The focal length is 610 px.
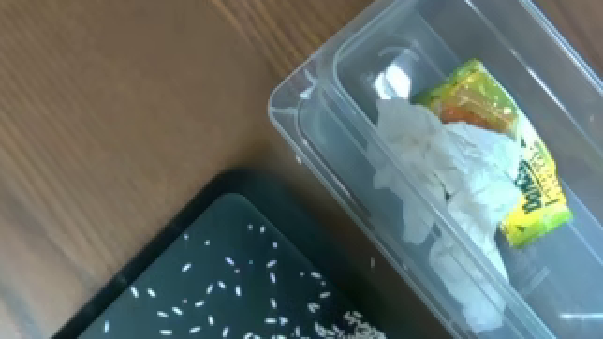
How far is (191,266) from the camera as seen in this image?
15.53 inches

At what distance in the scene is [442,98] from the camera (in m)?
0.430

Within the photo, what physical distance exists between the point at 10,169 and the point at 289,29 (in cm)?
21.8

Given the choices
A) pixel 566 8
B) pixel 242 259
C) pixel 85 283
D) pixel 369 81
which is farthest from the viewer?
pixel 566 8

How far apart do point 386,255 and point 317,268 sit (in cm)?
5.1

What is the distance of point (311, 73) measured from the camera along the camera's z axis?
1.440 ft

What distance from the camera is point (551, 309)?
1.498 ft

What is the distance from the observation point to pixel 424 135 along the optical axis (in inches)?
16.08

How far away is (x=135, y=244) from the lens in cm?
39.0

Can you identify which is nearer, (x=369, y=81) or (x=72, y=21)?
(x=72, y=21)

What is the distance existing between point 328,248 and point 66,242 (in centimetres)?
17.6

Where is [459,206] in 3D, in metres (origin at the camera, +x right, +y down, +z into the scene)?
(0.102, 0.025, 0.411)

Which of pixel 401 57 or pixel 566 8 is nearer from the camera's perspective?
pixel 401 57

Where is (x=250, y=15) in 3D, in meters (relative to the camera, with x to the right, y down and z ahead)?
(-0.038, -0.109, 0.443)

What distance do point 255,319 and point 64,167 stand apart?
0.531 ft

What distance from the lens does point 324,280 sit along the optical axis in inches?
16.43

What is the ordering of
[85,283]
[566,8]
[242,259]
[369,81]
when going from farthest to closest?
[566,8] → [369,81] → [242,259] → [85,283]

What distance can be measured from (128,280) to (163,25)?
0.585ft

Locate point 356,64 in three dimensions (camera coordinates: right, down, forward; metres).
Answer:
(0.037, -0.073, 0.445)

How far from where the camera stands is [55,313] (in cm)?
36.8

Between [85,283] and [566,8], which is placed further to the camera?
[566,8]

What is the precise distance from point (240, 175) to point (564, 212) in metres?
0.221

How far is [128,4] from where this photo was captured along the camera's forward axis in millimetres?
421
